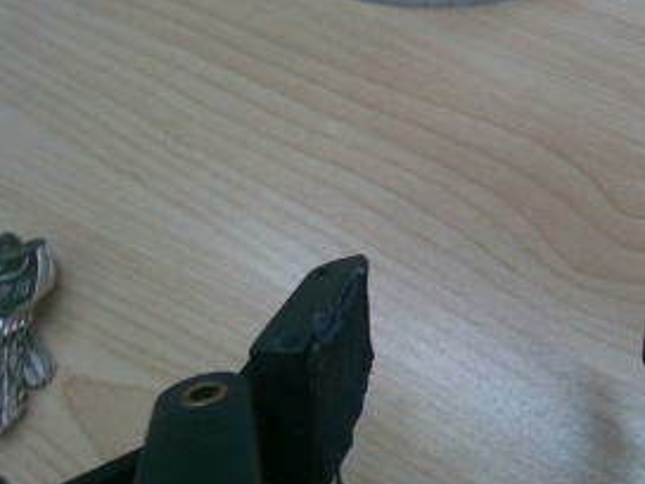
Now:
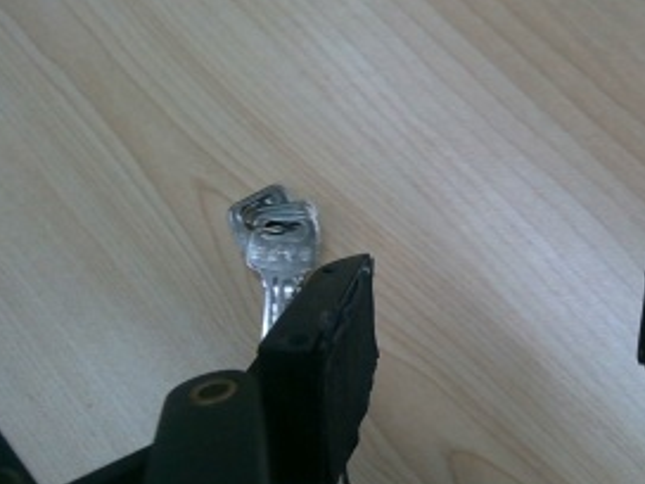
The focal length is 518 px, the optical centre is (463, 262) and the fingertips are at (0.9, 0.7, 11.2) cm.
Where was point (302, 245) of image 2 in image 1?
[21, 278]
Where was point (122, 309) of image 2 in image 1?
out of view
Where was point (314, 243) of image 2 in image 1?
[35, 275]
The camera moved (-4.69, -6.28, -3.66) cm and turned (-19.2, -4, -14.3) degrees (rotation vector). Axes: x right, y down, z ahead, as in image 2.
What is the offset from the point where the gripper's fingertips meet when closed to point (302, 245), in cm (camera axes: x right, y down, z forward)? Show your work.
Match in image 1: (21, 278)
Lens distortion: small
Corrected for the turn = (21, 278) rotated by (19.2, 4, 14.3) degrees = (79, -6)
Disparity in y = -6 − 245 = -251 px
Pixels from centre = -6 − 262 = -268 px
Depth = (focal length × move down − pixels from centre × move ahead) / disparity = (518 × (-6.28) − (-268) × (-3.66)) / (-251) = (-3253.04 − 980.88) / (-251) = -4233.92 / (-251) = 16.9 cm
Right of the camera = (x − centre x) × depth / focal length = (302 − 463) × 16.9 / 518 = -5.3 cm
Down from the camera = (y − centre y) × depth / focal length = (245 − 262) × 16.9 / 518 = -0.6 cm
Offset = (right, down, depth) − fingertips = (-5.3, -0.6, 16.9) − (0.9, 0.7, 11.2) = (-6.2, -1.3, 5.7) cm
Would the fingertips close on that exact spot? no
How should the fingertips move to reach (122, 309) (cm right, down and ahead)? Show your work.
Match in image 1: out of view, so can't triangulate
Estimated depth ≈ 17.6 cm
Right of the camera = (x − centre x) × depth / focal length = (122 − 463) × 17.6 / 518 = -11.6 cm
Down from the camera = (y − centre y) × depth / focal length = (309 − 262) × 17.6 / 518 = 1.6 cm
Offset = (right, down, depth) − fingertips = (-11.6, 1.6, 17.6) − (0.9, 0.7, 11.2) = (-12.5, 0.9, 6.4) cm
Would the fingertips close on that exact spot? no
